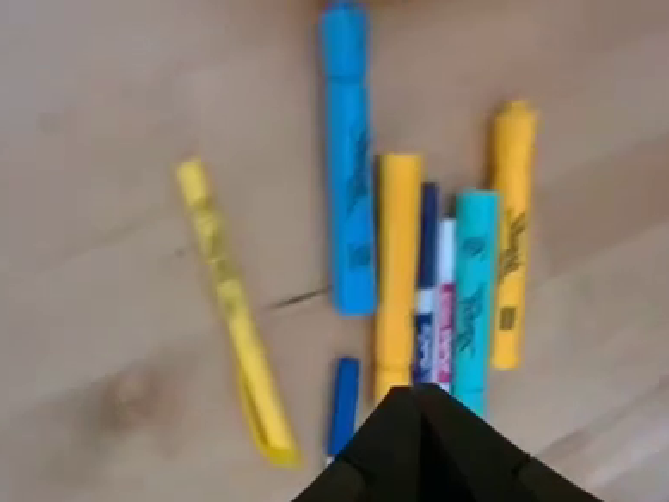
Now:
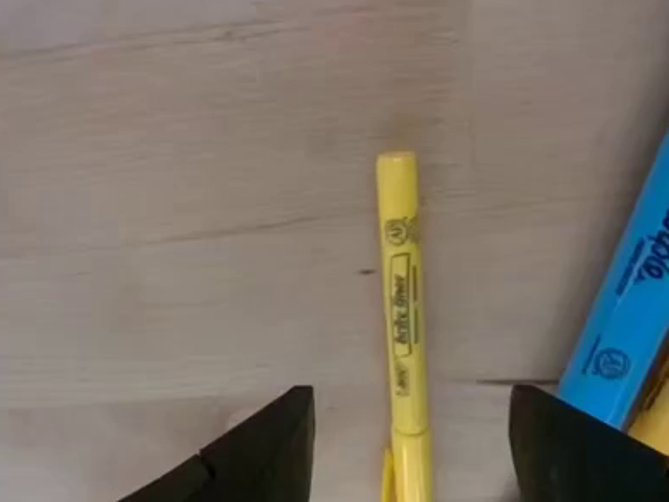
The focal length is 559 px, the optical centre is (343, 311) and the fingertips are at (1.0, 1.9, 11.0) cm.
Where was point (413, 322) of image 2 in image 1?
[228, 265]
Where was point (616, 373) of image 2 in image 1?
[367, 260]
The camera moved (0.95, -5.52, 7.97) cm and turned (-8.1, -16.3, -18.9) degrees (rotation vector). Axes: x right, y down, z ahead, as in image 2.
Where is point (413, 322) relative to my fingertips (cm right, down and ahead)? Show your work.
Same point in image 1: (228, 265)
Lens distortion: small
With the camera's turn undone = (228, 265) rotated by (8.1, 16.3, 18.9) degrees = (420, 177)
Disparity in y = 177 - 322 = -145 px
Pixels from centre = 177 - 311 = -134 px
Depth = (focal length * move down - pixels from centre * move ahead) / disparity = (559 * (-5.52) - (-134) * 7.97) / (-145) = (-3085.68 - (-1067.98)) / (-145) = -2017.7 / (-145) = 13.9 cm
Right of the camera = (x - centre x) * depth / focal length = (413 - 343) * 13.9 / 559 = 1.7 cm
Down from the camera = (y - centre y) * depth / focal length = (322 - 311) * 13.9 / 559 = 0.3 cm
From the fingertips = (right, down, depth) - fingertips = (1.7, 0.3, 13.9) - (1.0, 1.9, 11.0) = (0.7, -1.6, 2.9) cm
Would closing now pinch that exact spot? no
